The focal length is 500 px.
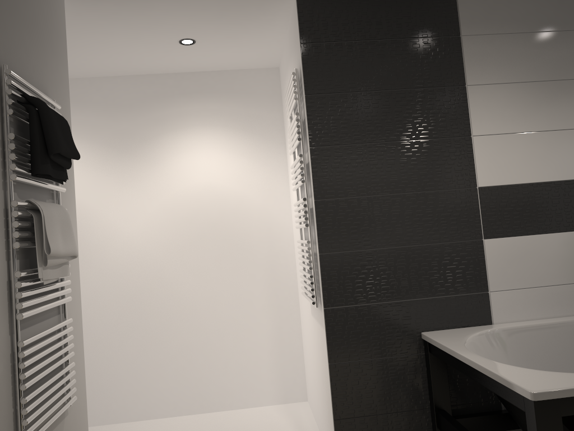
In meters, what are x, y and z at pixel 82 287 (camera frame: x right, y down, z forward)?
(-1.48, 0.64, 3.60)

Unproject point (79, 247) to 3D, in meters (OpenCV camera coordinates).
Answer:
(-1.51, 0.35, 3.62)

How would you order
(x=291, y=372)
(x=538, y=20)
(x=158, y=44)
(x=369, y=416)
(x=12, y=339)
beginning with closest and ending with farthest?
(x=12, y=339), (x=369, y=416), (x=538, y=20), (x=158, y=44), (x=291, y=372)

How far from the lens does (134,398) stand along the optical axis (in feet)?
11.7

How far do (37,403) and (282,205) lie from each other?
2.33 meters

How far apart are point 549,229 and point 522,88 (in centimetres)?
79

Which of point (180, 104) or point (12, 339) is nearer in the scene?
point (12, 339)

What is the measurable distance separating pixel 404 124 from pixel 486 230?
2.36 feet

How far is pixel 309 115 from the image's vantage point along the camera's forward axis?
2.62 meters

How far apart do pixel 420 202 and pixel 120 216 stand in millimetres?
2193

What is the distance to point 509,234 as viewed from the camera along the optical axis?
8.77 ft

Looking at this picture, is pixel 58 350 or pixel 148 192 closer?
pixel 58 350

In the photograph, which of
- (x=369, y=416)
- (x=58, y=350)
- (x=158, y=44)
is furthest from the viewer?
(x=158, y=44)

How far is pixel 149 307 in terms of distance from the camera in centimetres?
363

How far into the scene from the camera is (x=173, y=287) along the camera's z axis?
366cm

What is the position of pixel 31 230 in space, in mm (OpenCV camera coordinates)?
(-956, 119, 1859)

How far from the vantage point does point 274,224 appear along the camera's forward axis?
12.3ft

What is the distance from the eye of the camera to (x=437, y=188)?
266cm

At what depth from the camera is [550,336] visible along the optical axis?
2551 millimetres

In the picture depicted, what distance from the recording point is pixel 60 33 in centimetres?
236

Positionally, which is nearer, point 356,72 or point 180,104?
point 356,72

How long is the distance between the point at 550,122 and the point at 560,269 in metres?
0.80

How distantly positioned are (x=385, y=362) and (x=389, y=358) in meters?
0.03
